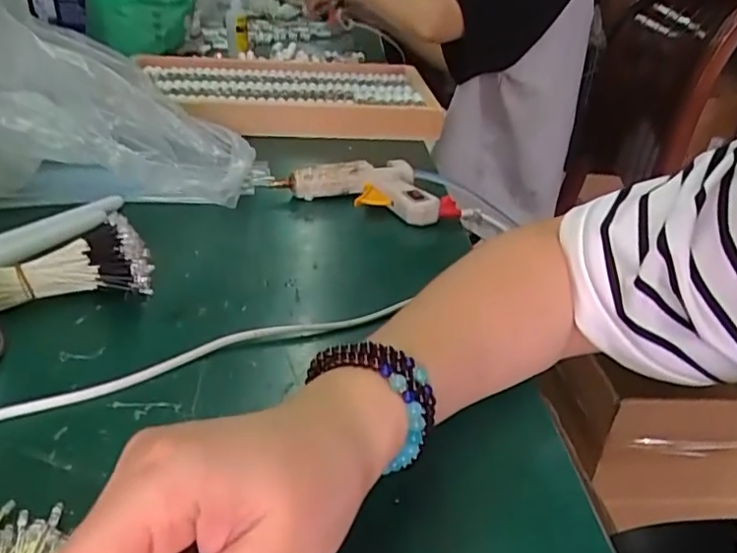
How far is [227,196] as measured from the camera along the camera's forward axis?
1.680 ft

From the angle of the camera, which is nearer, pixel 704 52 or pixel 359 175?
pixel 359 175

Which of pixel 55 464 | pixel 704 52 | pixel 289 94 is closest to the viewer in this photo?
pixel 55 464

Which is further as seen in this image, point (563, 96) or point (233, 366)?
point (563, 96)

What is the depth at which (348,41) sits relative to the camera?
1.372 m

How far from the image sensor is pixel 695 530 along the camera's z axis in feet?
1.372

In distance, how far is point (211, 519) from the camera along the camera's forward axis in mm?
159

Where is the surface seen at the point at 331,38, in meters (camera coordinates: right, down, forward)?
(-0.083, -0.529, 1.309)

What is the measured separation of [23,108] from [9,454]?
271 millimetres

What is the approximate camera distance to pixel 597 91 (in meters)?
1.225

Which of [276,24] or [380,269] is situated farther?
[276,24]

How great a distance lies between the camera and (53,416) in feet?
0.963

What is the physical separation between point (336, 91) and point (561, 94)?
42.6cm

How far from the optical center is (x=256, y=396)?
31.9 cm

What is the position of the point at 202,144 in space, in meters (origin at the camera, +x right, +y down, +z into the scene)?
(-0.154, -0.123, 0.545)

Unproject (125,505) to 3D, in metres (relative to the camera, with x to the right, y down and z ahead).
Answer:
(-0.061, 0.058, 0.148)

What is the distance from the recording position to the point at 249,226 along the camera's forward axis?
1.696 ft

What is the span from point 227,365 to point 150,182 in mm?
224

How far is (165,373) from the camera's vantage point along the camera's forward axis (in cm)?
32.2

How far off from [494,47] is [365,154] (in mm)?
280

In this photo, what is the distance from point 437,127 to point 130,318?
0.472 m

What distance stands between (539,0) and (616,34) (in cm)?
42.1

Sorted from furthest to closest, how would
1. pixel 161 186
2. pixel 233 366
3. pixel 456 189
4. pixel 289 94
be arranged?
pixel 289 94 > pixel 456 189 > pixel 161 186 > pixel 233 366
